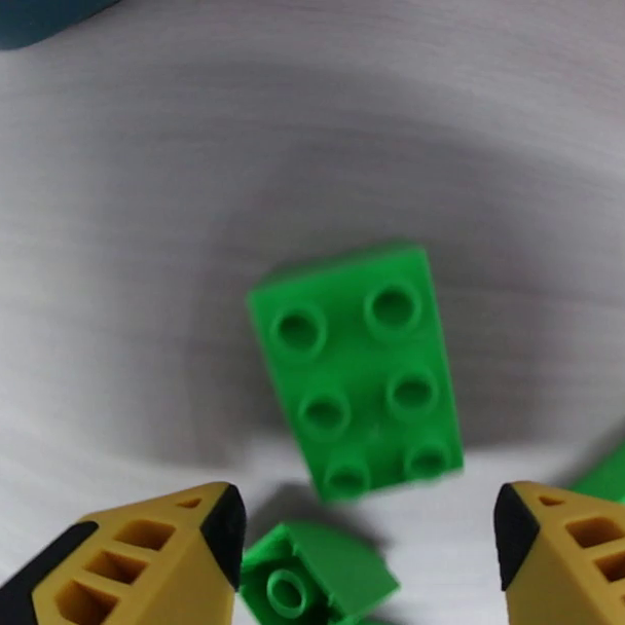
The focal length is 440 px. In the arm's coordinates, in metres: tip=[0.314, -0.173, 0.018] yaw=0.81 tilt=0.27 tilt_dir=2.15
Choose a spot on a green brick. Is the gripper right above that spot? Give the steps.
Green brick: at (309, 574)
Going straight down, the gripper lands at: (361, 485)
Error right in the picture ~ -0.014 m
Error up in the picture ~ -0.016 m
Picture right, in the arm's axes = (cos(yaw), sin(yaw)) = (cos(0.81), sin(0.81)) = (0.689, 0.724)
Picture up, in the arm's axes = (-sin(yaw), cos(yaw)) = (-0.724, 0.689)
Move = error right * picture right + error up * picture up = -0.014 * (0.689, 0.724) + (-0.016) * (-0.724, 0.689) = (0.002, -0.021) m
New position = tip + move = (0.314, -0.173) + (0.002, -0.021) = (0.316, -0.194) m
Distance to move = sqrt(0.002**2 + (-0.021)**2) = 0.021 m
Lined up (within 0.02 m)? 0.021 >= 0.02, so no
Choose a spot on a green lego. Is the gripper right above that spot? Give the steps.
Green lego: at (348, 330)
Going straight down, the gripper lands at: (361, 485)
Error right in the picture ~ -0.005 m
Error up in the picture ~ 0.048 m
Picture right, in the arm's axes = (cos(yaw), sin(yaw)) = (cos(0.81), sin(0.81)) = (0.689, 0.724)
Picture up, in the arm's axes = (-sin(yaw), cos(yaw)) = (-0.724, 0.689)
Move = error right * picture right + error up * picture up = -0.005 * (0.689, 0.724) + 0.048 * (-0.724, 0.689) = (-0.038, 0.029) m
New position = tip + move = (0.314, -0.173) + (-0.038, 0.029) = (0.276, -0.144) m
Distance to move = sqrt((-0.038)**2 + 0.029**2) = 0.048 m
Lined up (within 0.02 m)? 0.048 >= 0.02, so no
